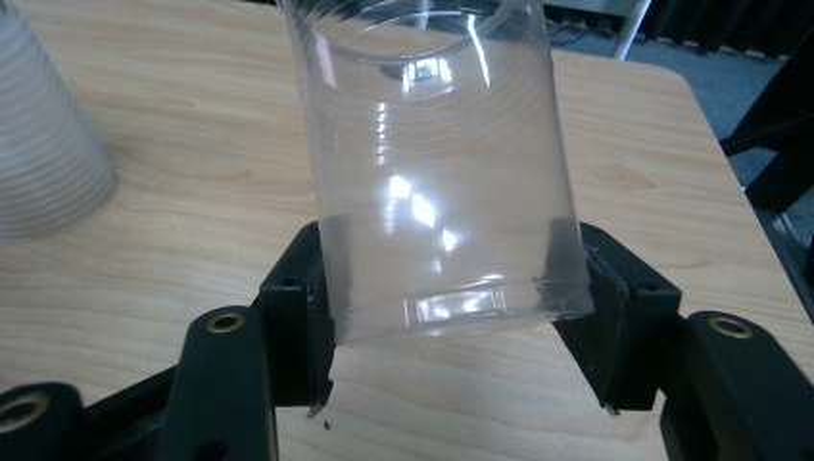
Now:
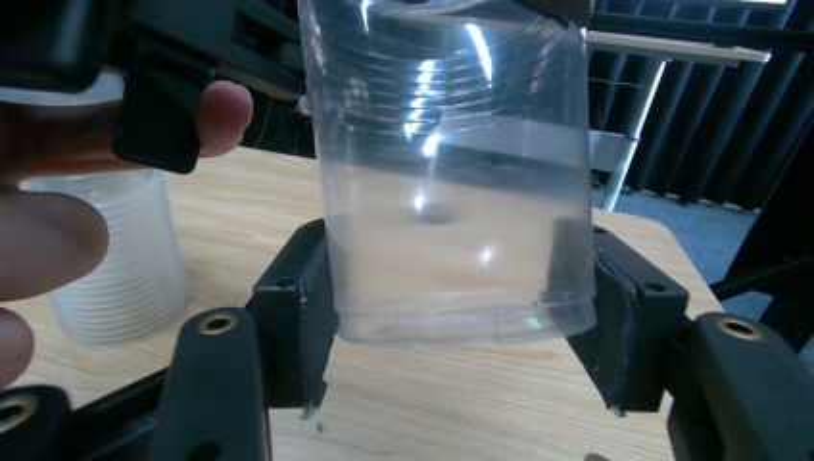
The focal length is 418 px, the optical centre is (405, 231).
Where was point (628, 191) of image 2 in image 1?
[642, 39]
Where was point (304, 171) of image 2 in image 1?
[257, 22]
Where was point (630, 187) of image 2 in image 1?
[645, 34]
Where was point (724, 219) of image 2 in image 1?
[743, 69]
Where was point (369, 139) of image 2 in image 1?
moved
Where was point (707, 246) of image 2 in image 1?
[718, 101]
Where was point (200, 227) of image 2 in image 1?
[130, 95]
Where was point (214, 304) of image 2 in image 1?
[149, 186]
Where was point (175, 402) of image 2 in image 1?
on the gripper
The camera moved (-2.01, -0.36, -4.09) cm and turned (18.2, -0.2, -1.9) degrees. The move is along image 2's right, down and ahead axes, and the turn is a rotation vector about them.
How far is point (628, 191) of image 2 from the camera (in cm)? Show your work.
Match in image 1: (642, 39)
Lens distortion: small
With the camera's turn undone = (642, 39) rotated by (-18.2, 0.2, 1.9) degrees = (628, 190)
Disparity in y = 190 - 191 = -1 px, too small to triangulate
Estimated depth ≈ 208.9 cm
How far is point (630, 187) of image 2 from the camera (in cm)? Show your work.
Match in image 1: (645, 34)
Lens distortion: small
With the camera's turn undone = (645, 34) rotated by (-18.2, 0.2, 1.9) degrees = (630, 186)
Disparity in y = 186 - 187 = -1 px, too small to triangulate
Estimated depth ≈ 209.6 cm
